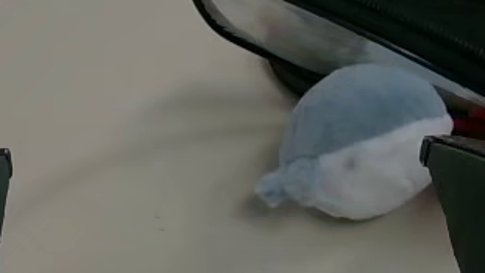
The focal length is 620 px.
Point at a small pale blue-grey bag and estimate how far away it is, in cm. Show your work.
Location: (357, 163)
Opposite edges: (327, 214), (401, 67)
Apparent span = sqrt((401 - 327)^2 + (214 - 67)^2) = 165 px
Actual span: about 6.0 cm
Depth = focal length * actual span / apparent span = 620 * 6.0 / 165 = 22.5 cm
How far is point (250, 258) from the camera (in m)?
0.251
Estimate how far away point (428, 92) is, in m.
0.216
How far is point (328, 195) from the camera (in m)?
0.221
